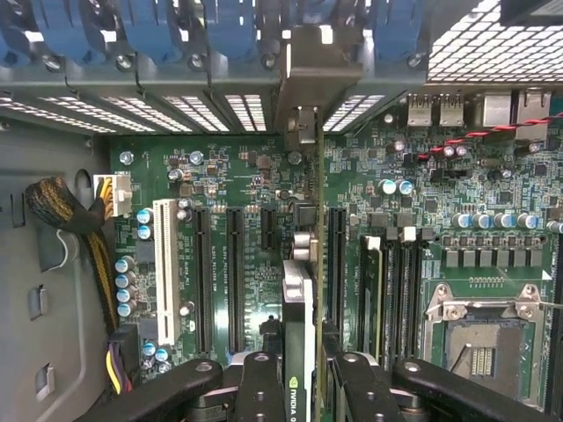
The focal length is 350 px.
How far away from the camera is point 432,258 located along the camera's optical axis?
21.4 centimetres

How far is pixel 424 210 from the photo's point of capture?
211mm

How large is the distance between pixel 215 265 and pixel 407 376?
0.143 meters

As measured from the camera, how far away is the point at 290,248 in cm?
21.1

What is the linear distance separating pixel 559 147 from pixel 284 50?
8.03 inches

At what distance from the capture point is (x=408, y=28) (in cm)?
8.4

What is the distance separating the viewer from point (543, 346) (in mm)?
221

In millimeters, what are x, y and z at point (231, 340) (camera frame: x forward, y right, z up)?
(215, -30, -78)

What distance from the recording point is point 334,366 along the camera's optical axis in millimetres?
102

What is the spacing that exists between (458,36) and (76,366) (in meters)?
0.230

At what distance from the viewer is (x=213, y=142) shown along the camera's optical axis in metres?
0.207

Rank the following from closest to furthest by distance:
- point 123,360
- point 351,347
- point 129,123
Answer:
point 129,123 < point 123,360 < point 351,347

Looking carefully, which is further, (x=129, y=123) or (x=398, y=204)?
(x=398, y=204)

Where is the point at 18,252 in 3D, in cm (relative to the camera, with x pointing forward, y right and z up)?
(14.4, -11.0, -1.6)

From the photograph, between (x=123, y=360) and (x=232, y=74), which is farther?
(x=123, y=360)

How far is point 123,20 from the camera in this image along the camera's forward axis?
81 mm

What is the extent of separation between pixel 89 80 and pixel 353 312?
0.184m

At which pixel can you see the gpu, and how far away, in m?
(297, 308), 0.128 m
